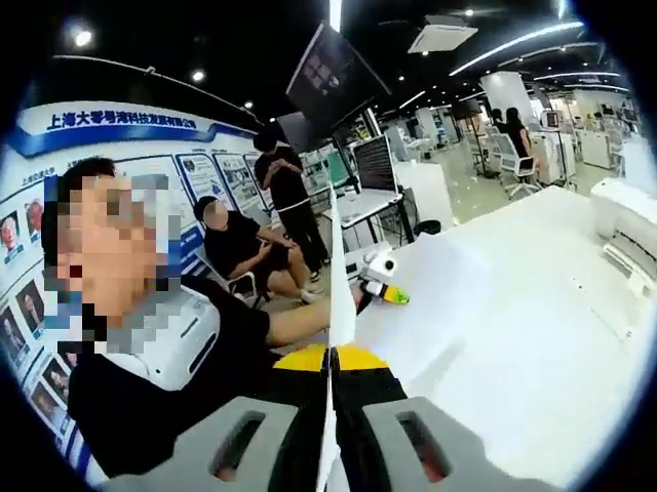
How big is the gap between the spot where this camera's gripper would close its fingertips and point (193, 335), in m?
0.213

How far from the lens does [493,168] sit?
9.687ft

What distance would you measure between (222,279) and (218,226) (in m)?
0.461

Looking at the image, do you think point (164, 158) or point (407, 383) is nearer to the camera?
point (407, 383)

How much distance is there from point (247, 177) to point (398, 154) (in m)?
2.551

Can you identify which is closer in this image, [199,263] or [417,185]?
[199,263]

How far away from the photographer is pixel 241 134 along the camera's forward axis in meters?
3.389

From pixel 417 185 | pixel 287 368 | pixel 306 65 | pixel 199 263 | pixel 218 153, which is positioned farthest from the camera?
pixel 218 153

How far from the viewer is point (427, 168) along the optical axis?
1.828 m

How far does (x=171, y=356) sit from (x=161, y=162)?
1.955 meters

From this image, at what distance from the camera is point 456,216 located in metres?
2.467

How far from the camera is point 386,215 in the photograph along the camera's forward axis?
7.141 ft

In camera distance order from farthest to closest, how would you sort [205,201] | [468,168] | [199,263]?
[468,168], [199,263], [205,201]

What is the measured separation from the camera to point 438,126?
166.16 inches

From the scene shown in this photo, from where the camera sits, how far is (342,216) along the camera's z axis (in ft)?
2.747

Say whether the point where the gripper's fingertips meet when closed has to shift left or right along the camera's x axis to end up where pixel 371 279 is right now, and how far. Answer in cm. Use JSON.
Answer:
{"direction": "right", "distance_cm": 7.6}

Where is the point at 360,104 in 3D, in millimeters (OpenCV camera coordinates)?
(112, -518, 640)

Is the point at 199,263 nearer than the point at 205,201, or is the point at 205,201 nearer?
the point at 205,201

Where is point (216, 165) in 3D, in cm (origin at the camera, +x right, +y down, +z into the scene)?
(-141.2, -103.9, 228.3)

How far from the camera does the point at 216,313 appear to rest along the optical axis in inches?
11.06

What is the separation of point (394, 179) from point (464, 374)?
26.19 inches

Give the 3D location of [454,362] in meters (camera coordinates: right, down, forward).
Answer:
(0.214, 0.195, 0.287)

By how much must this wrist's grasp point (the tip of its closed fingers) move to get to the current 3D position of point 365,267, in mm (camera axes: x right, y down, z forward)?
(69, -15, 344)

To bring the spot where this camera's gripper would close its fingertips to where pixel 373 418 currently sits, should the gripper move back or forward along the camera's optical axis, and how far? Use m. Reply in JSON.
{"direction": "back", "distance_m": 0.077}

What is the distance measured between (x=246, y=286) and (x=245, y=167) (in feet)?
7.833

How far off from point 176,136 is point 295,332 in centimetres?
230.7

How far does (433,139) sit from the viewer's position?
4.384 meters
